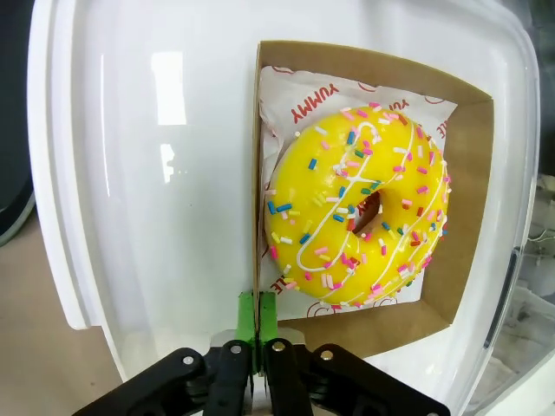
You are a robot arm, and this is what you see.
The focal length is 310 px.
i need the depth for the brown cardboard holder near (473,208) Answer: 146 mm.
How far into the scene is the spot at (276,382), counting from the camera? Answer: 81 mm.
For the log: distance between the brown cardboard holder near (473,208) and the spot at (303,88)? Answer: 108 mm.
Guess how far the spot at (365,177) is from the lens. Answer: 108 mm.
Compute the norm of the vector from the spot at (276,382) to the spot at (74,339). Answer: 130 mm.
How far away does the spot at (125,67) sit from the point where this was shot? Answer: 109 mm.
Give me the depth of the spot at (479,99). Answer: 130 mm.
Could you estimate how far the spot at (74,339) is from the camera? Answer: 140 mm.
